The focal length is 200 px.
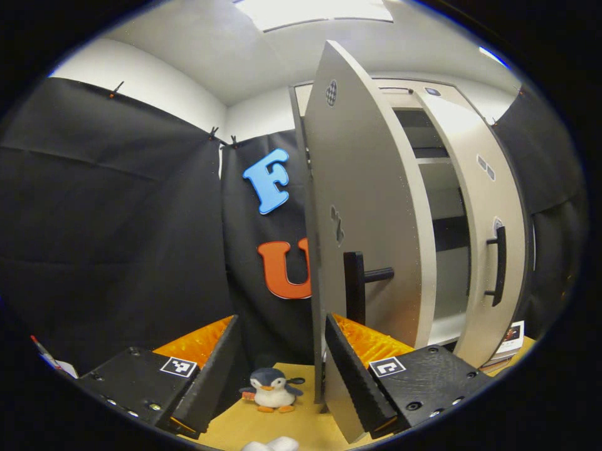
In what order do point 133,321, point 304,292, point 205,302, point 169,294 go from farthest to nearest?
point 304,292 > point 205,302 > point 169,294 > point 133,321

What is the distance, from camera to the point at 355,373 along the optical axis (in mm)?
65

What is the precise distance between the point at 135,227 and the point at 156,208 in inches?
5.06

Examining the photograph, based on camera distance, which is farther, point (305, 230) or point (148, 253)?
point (305, 230)

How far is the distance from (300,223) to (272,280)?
362 millimetres

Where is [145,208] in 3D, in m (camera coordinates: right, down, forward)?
(-0.550, -0.070, 0.553)

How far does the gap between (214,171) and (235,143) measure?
30.0cm

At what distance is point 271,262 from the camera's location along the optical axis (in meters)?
0.989

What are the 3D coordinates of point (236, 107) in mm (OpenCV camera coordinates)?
(-598, -1321, 1568)

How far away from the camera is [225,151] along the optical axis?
3.606ft

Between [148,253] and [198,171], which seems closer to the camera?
[148,253]

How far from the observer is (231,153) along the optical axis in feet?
3.617

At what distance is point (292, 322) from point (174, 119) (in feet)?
4.223

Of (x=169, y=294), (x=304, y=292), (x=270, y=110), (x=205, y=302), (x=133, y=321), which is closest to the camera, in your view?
(x=133, y=321)

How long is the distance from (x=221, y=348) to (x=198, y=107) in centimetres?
183.8

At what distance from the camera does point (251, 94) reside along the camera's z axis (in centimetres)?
154.1

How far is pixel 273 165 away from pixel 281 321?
961 millimetres

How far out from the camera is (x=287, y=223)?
3.327 feet

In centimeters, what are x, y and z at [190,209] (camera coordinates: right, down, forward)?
(-48.3, -8.2, 78.1)

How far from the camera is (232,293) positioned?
3.208ft

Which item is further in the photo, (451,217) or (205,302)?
(205,302)

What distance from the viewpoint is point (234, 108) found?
1569mm

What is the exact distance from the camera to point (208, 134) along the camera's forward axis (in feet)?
3.017
